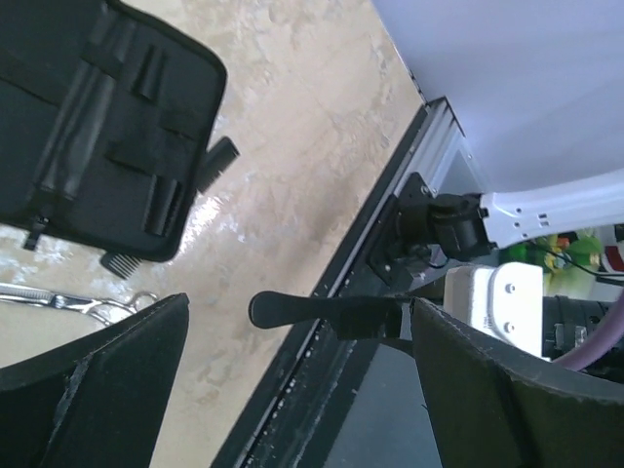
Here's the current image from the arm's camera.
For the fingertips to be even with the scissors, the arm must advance 3.2 inches.
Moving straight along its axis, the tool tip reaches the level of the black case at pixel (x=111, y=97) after 9.3 inches.
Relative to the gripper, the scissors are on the left.
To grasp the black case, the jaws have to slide left.
